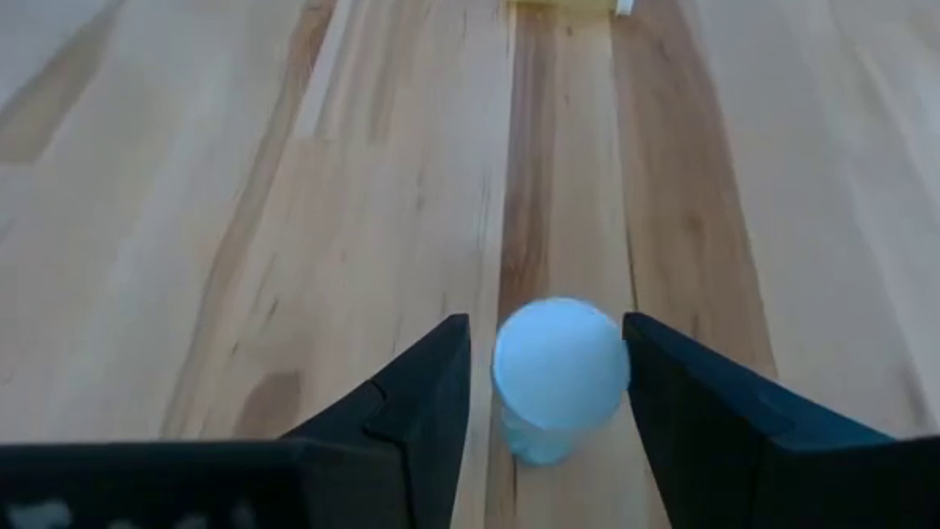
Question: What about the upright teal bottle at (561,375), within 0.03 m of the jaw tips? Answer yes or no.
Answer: Yes

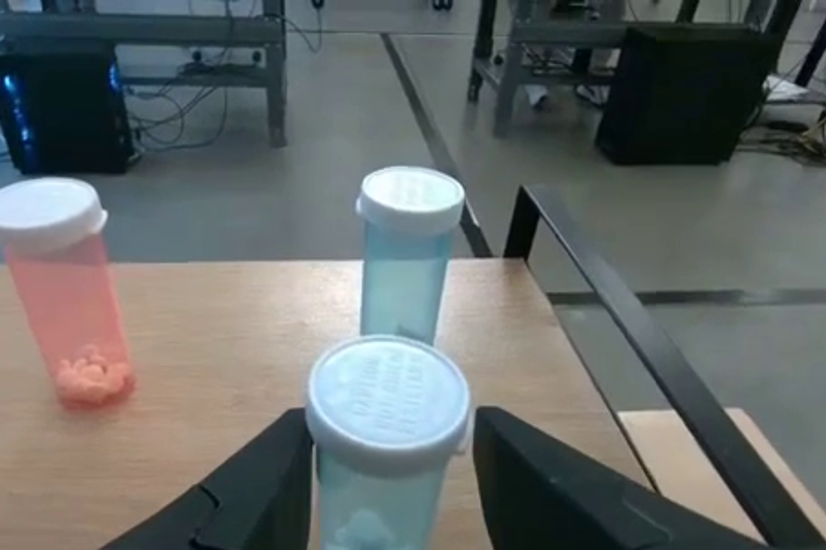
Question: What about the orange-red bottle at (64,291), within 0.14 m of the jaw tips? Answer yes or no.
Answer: Yes

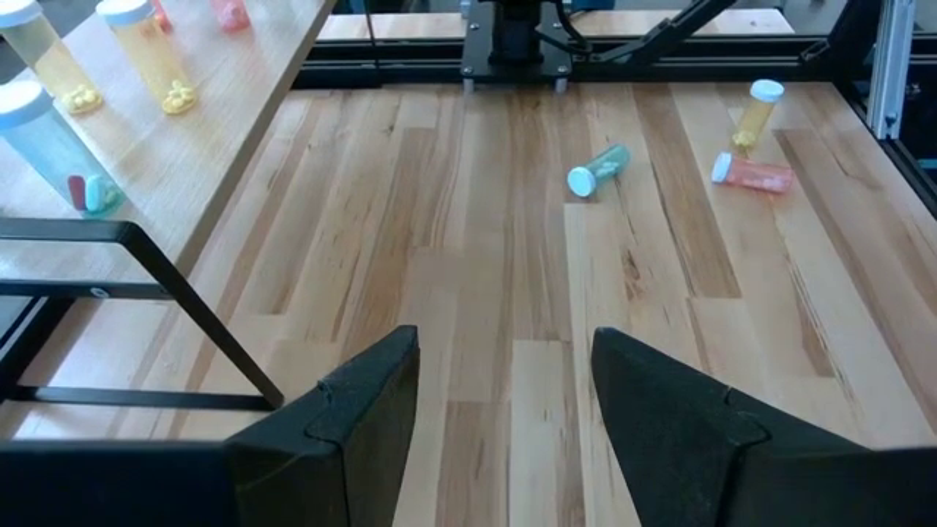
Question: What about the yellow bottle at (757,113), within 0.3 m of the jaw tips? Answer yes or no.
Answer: No

